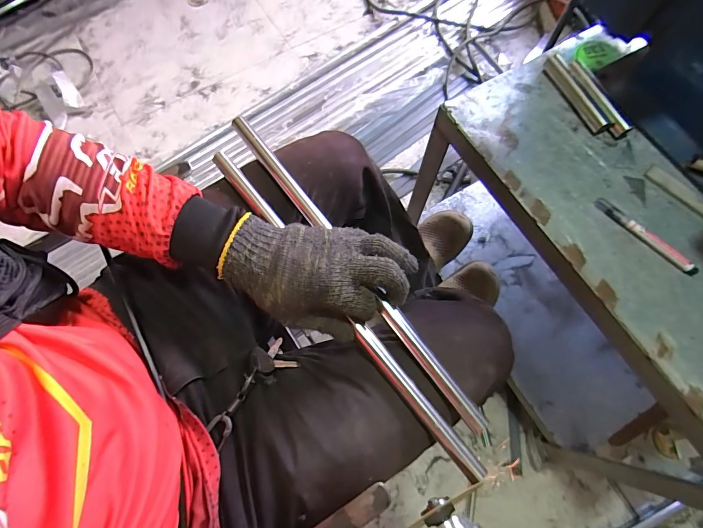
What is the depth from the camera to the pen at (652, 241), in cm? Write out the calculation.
Opposite edges: (596, 199), (696, 273)
True size across the view ≈ 15.2 cm
Size in pixels = sqrt((696 - 596)^2 + (273 - 199)^2) = 124 px
Focal length ≈ 370 px
Depth = focal length * true size / size in pixels = 370 * 15.2 / 124 = 45.4 cm
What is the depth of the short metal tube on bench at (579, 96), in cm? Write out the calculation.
Opposite edges: (547, 57), (603, 131)
True size across the view ≈ 13.1 cm
Size in pixels = sqrt((603 - 547)^2 + (131 - 57)^2) = 93 px
Depth = focal length * true size / size in pixels = 370 * 13.1 / 93 = 52.1 cm
